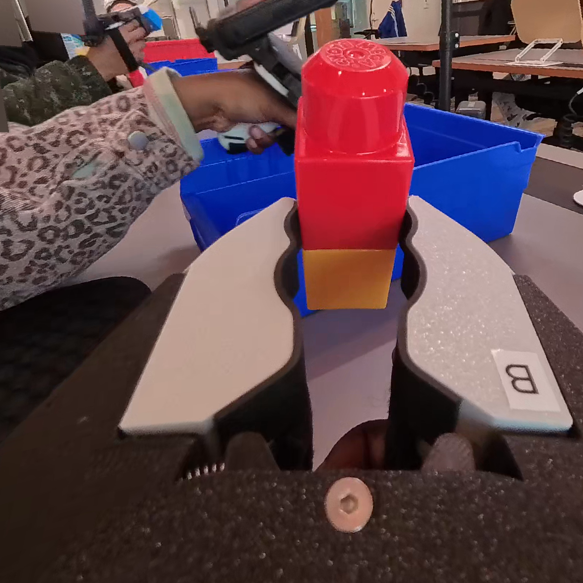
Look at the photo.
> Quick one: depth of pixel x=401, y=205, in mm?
109
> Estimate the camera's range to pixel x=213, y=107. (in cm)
33.4
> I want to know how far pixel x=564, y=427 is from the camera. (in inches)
2.4
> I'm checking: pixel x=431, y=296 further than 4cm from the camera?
yes
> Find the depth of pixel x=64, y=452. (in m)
0.070
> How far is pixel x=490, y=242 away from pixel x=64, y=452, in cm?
38.2
